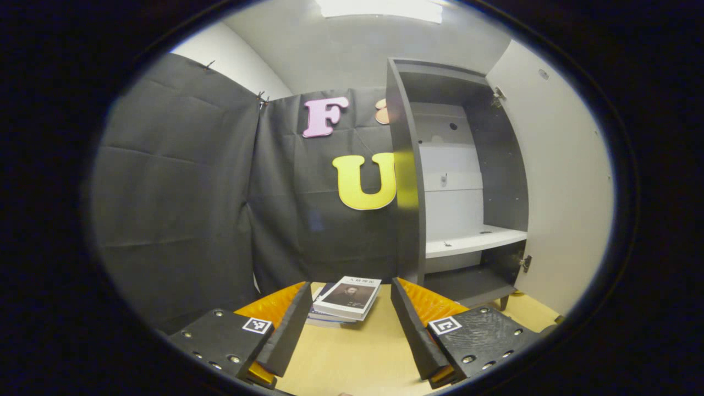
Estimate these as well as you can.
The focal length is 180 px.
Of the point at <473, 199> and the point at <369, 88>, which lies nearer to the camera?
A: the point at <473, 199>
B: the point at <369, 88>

A

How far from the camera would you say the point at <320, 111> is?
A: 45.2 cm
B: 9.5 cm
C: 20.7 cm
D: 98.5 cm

D

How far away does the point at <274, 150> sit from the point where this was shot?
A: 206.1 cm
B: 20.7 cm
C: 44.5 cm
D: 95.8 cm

D

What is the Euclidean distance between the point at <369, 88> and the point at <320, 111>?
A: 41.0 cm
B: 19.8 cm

A

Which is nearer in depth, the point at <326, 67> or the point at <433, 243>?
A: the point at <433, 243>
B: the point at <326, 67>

A

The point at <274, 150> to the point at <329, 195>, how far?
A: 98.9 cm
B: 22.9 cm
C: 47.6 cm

C

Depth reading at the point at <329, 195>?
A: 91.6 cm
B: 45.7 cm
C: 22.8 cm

A

